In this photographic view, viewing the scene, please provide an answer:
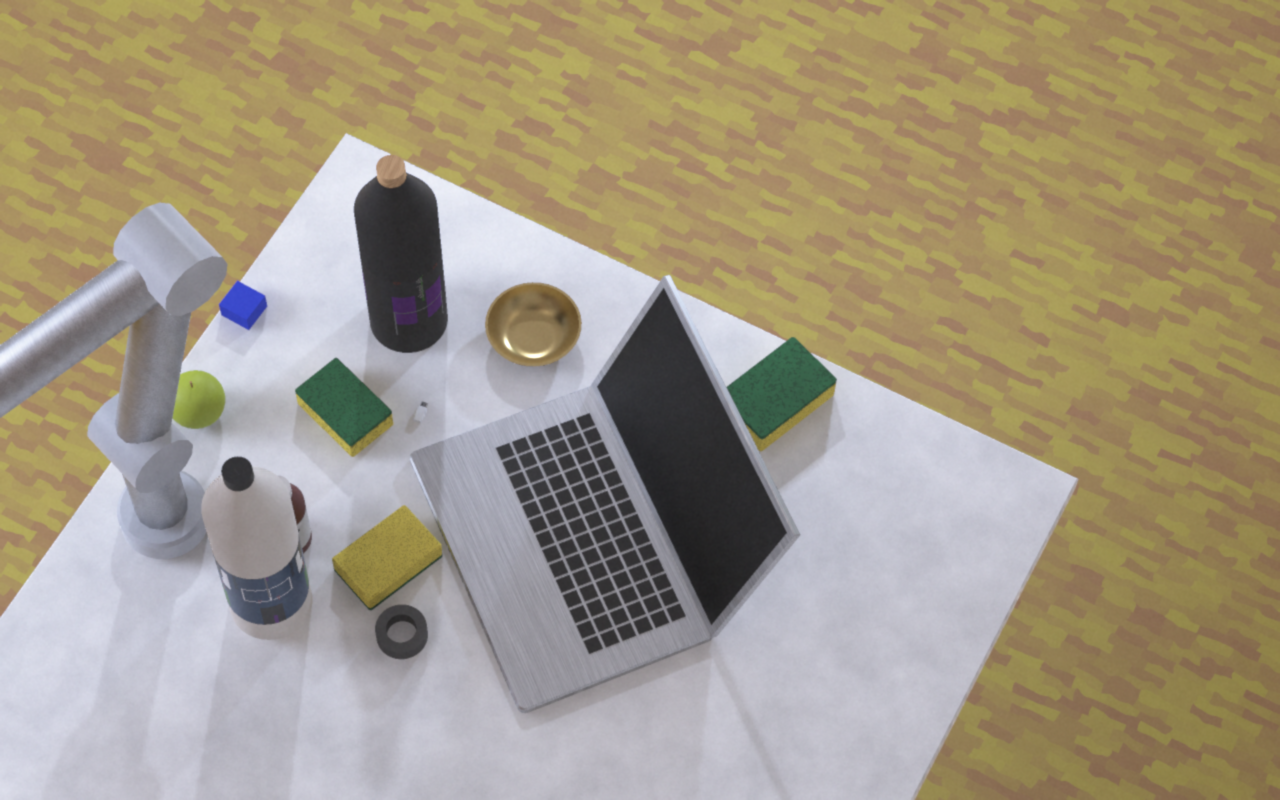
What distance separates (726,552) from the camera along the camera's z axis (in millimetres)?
2762

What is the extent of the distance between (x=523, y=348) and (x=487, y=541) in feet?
0.80

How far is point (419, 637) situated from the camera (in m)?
2.79

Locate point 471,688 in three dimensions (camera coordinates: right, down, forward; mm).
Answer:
(-176, 301, 2785)

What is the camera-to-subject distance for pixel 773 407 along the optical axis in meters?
2.91

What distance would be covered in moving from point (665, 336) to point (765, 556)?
268 mm

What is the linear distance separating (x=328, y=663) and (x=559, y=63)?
4.941ft

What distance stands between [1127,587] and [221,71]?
5.103 feet

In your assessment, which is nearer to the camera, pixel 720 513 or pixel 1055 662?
pixel 720 513

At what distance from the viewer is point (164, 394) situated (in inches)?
102.99

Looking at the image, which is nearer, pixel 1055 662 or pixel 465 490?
pixel 465 490

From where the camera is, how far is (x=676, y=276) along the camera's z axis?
3.89 meters

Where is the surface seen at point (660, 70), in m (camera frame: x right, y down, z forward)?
(0.031, -0.502, 4.059)

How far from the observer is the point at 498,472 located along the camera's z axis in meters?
2.89

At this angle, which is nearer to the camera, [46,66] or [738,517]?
[738,517]

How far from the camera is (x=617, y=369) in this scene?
2.89 metres

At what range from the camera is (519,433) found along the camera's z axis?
291.4 centimetres
